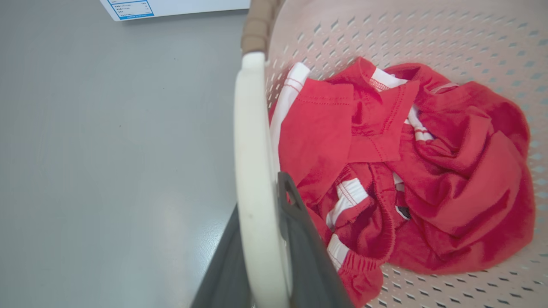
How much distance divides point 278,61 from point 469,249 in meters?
0.21

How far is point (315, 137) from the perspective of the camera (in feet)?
0.54

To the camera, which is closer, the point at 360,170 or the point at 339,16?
the point at 339,16

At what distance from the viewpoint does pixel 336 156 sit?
6.78 inches

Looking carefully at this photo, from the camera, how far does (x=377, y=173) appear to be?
0.18 metres

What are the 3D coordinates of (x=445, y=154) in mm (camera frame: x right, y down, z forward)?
(145, -9, 174)

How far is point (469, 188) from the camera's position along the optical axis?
16.1 centimetres

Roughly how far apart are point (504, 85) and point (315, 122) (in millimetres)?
166

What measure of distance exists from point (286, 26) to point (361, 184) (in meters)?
0.13

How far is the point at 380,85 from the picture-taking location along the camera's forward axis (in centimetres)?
17.6

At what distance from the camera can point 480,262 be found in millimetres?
158

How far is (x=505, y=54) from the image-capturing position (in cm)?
15.1

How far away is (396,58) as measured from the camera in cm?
17.4

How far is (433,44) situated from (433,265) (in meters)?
0.18

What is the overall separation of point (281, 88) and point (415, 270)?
18.2 centimetres

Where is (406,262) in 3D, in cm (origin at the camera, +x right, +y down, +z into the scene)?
(11.2, 8.3, 17.6)

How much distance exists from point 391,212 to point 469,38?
15.0 centimetres

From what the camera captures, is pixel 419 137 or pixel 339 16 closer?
pixel 339 16

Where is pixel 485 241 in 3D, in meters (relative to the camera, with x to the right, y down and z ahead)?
(0.171, 0.061, 0.163)

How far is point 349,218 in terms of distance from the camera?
18.1cm
